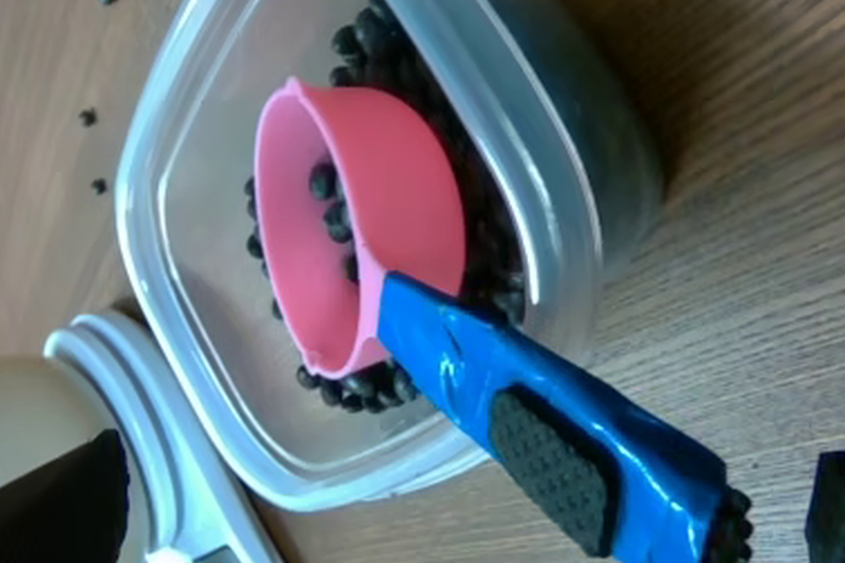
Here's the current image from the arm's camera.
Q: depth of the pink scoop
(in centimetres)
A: 16.1 centimeters
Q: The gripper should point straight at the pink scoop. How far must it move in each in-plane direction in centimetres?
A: 2.9 centimeters left, then 2.2 centimeters up
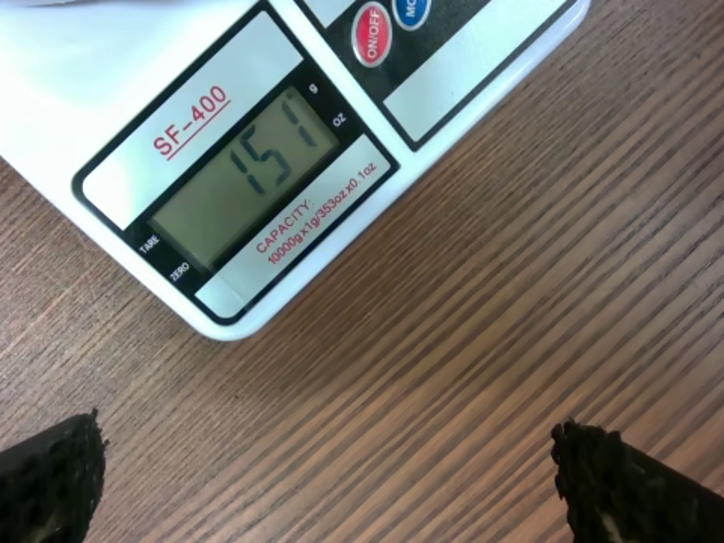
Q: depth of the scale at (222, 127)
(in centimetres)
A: 12.5 centimeters
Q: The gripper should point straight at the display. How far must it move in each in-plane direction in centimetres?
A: 2.2 centimeters left, then 4.0 centimeters up
